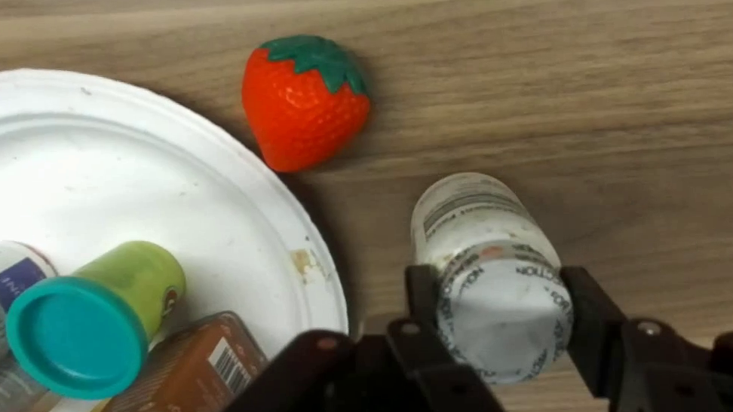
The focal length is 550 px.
### What depth does the camera see the white pill bottle @ (x=481, y=235) at?
a. 0.037 m
b. 0.163 m
c. 0.078 m
d. 0.018 m
b

### I want to know how far the white pill bottle @ (x=481, y=235) is from pixel (x=576, y=94).
a. 0.088 m
b. 0.147 m
c. 0.032 m
d. 0.053 m
a

### From this vantage point, how far off is pixel (x=117, y=261)?
a. 0.140 m
b. 0.230 m
b

### Can you tell how far pixel (x=576, y=94) is from the camera?
a. 0.215 m
b. 0.142 m
c. 0.094 m
a

### From the camera, how far is pixel (x=496, y=136)?
a. 0.106 m
b. 0.224 m
b

